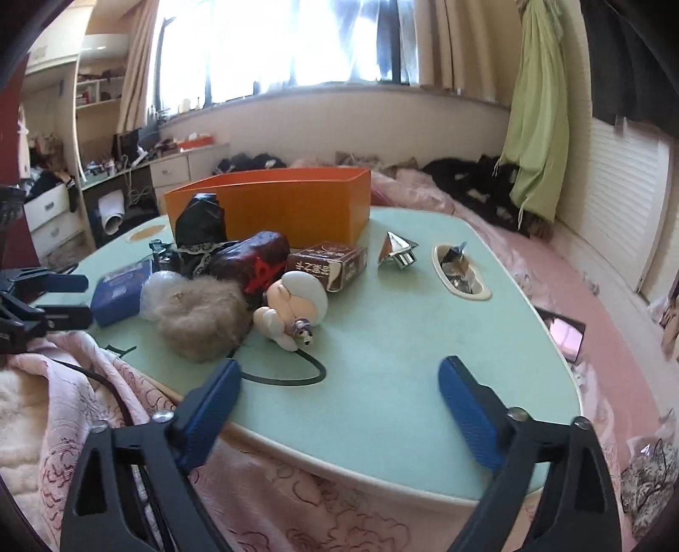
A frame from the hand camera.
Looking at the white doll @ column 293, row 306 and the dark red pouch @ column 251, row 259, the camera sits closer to the white doll.
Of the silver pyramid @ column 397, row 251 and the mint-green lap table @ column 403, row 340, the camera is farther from the silver pyramid.
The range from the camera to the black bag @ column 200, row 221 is 17.8cm.
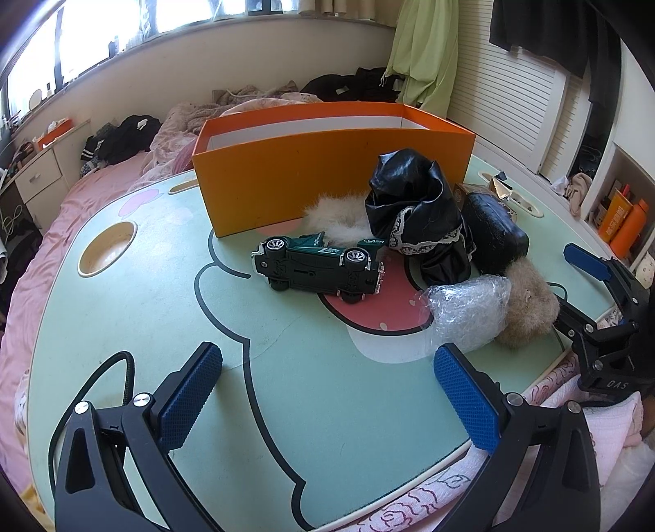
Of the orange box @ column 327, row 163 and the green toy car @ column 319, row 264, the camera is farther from the orange box.
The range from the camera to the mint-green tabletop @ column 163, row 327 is 12.1cm.
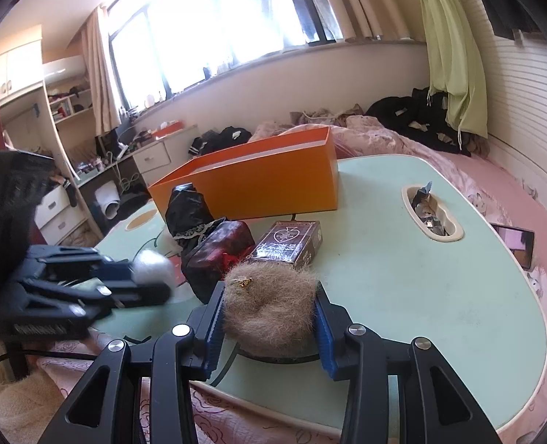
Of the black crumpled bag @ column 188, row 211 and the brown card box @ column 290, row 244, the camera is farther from the black crumpled bag.
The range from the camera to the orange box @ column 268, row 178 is 22.0cm.
